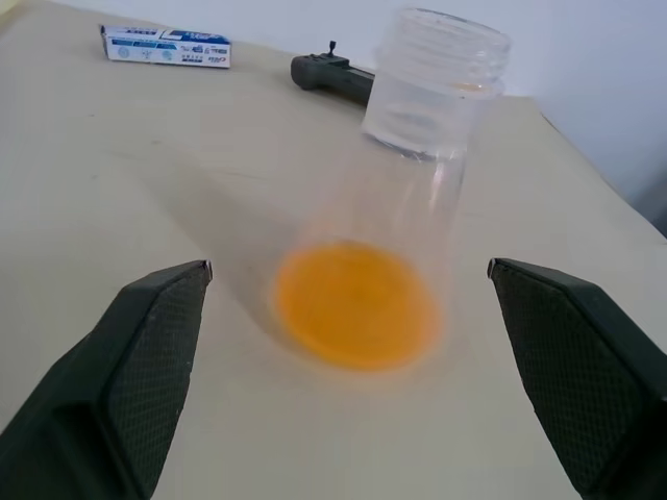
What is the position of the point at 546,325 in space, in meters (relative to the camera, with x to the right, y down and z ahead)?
(0.041, 0.014, 0.077)

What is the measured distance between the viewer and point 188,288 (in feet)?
0.28

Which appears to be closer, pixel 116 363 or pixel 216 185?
pixel 116 363

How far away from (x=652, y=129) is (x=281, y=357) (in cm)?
95.4

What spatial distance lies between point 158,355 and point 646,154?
1068mm

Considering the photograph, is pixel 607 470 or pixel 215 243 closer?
pixel 607 470

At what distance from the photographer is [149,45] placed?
0.51 meters

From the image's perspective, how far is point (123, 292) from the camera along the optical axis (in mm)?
73

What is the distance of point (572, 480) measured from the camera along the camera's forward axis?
0.07 meters

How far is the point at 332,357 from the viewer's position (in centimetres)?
22.3

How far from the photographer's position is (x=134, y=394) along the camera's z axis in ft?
0.20

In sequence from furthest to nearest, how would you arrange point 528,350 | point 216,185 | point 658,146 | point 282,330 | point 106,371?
point 658,146 > point 216,185 > point 282,330 > point 528,350 > point 106,371

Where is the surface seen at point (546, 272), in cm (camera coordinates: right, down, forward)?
(4.5, 0.5, 8.5)

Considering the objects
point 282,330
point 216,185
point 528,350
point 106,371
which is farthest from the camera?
point 216,185

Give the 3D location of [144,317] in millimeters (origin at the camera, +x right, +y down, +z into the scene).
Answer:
(-30, 11, 67)

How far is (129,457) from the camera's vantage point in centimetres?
6.0

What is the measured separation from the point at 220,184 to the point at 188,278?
26.3 cm

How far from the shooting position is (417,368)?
0.23 meters

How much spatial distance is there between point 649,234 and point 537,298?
0.48 metres

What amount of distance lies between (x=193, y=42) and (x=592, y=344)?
589 mm

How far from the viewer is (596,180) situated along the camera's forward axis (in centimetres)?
54.1

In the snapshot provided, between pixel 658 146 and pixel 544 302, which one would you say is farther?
pixel 658 146
